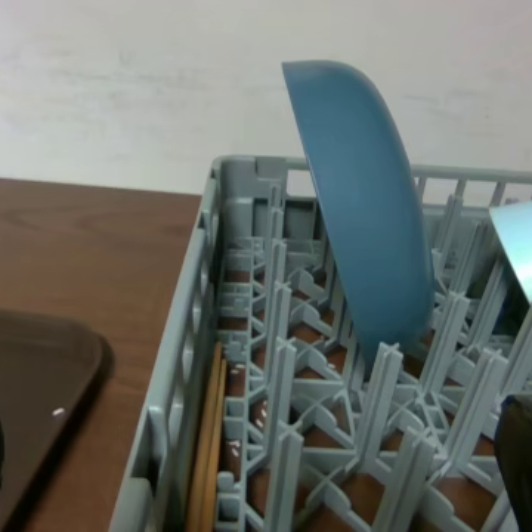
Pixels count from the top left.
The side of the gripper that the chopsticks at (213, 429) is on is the left.
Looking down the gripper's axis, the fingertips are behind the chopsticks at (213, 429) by 0.14m.
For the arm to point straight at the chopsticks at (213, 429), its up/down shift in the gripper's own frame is 0.13m down.
